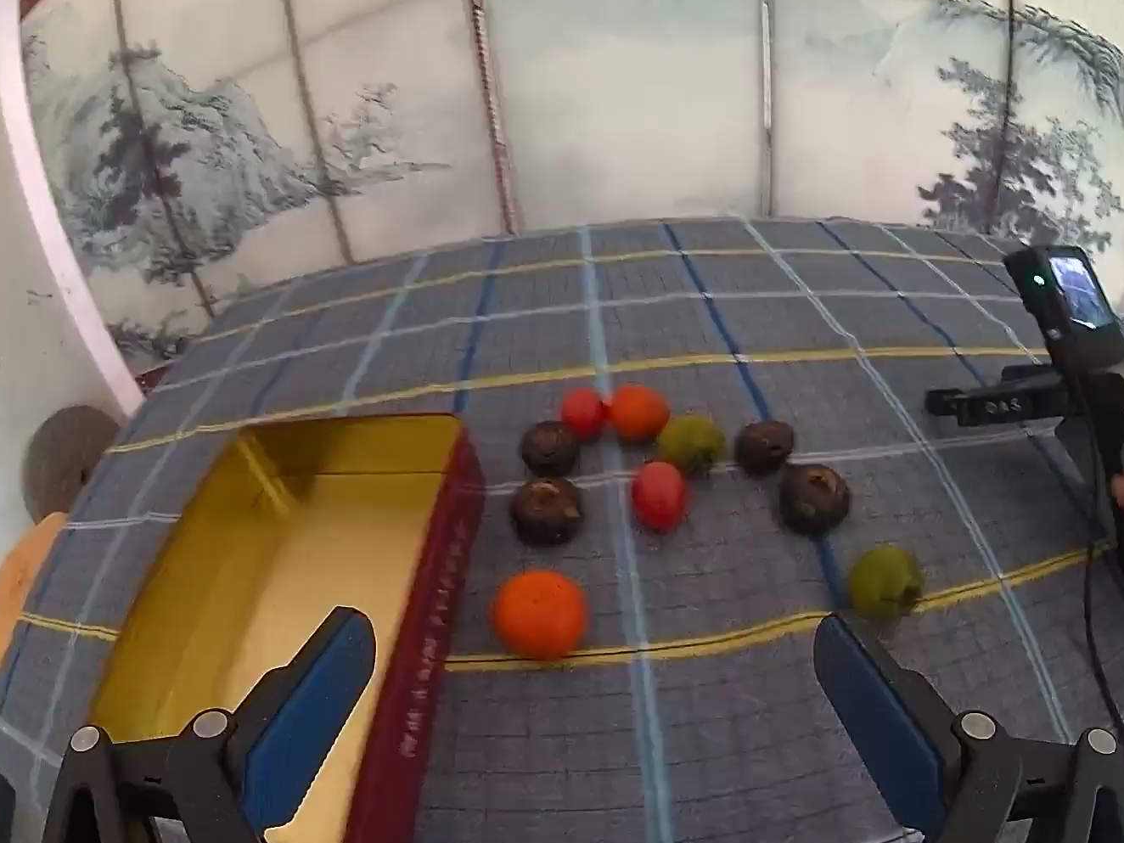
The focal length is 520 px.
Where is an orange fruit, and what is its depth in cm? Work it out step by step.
Location: (540, 606)
Edges: (491, 615), (586, 615)
Size in pixels = 586 - 491 = 95 px
Actual size ≈ 4.3 cm
Depth = focal length × actual size / size in pixels = 520 × 4.3 / 95 = 23.5 cm
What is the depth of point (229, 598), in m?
0.26
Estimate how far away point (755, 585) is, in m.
0.26
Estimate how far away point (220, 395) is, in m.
0.44
